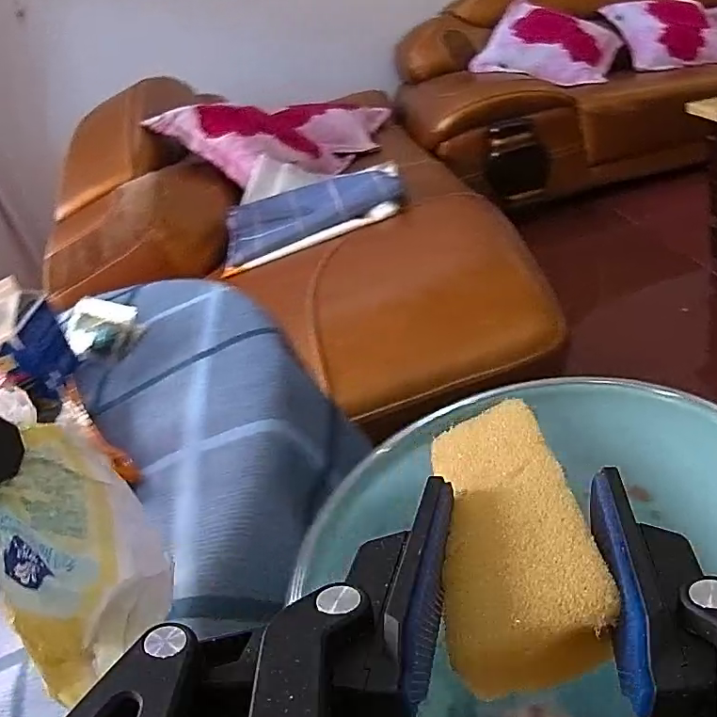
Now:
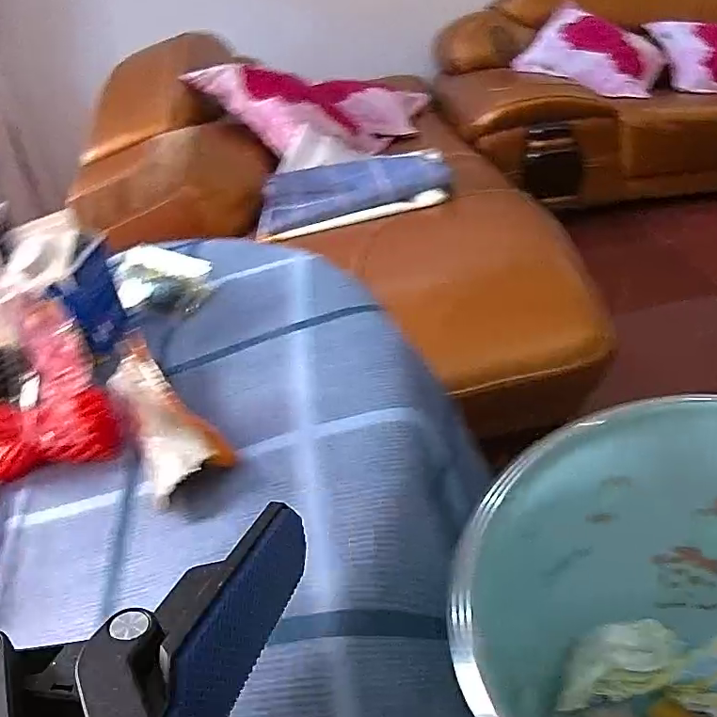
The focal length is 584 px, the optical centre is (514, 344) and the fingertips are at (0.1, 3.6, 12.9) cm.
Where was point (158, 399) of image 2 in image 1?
[85, 433]
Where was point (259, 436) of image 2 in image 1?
[157, 456]
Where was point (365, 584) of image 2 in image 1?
[217, 574]
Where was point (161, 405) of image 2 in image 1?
[86, 438]
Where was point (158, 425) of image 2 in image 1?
[81, 457]
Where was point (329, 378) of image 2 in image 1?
[217, 399]
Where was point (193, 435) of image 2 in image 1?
[105, 462]
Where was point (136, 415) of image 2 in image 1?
[69, 449]
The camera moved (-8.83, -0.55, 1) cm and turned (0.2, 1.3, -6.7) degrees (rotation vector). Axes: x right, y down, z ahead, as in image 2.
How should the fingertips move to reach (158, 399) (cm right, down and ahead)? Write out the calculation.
Match in image 1: (85, 433)
Lens distortion: too large to triangulate
Depth by eye ~ 27.6 cm
Right of the camera ~ -19.6 cm
Down from the camera ~ 3.0 cm
Offset = (right, down, depth) - fingertips = (-19.6, 3.0, 27.6) - (0.1, 3.6, 12.9) = (-19.7, -0.6, 14.7) cm
Between the fingers? no
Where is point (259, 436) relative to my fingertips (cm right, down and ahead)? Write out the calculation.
Match in image 1: (157, 456)
Lens distortion: too large to triangulate
Depth by eye ~ 26.8 cm
Right of the camera ~ -12.7 cm
Down from the camera ~ 4.5 cm
Offset = (right, down, depth) - fingertips = (-12.7, 4.5, 26.8) - (0.1, 3.6, 12.9) = (-12.8, 0.9, 13.9) cm
Between the fingers? no
